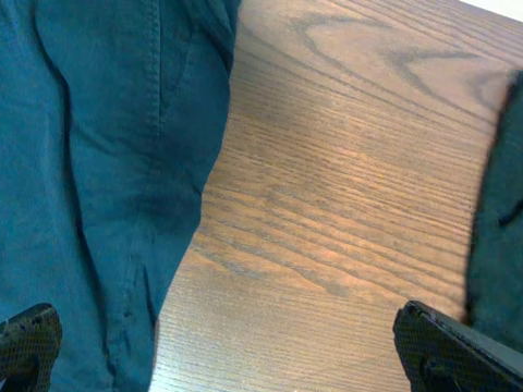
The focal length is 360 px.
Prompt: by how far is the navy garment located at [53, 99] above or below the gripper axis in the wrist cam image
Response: The navy garment located at [53, 99] is 1.1 inches up.

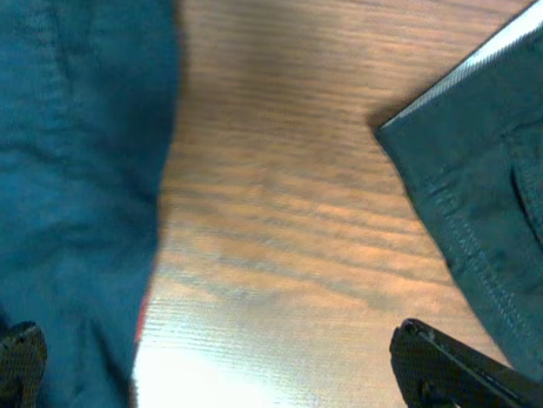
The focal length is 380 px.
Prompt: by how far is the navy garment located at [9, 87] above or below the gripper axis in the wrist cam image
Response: The navy garment located at [9, 87] is 1.7 inches up.

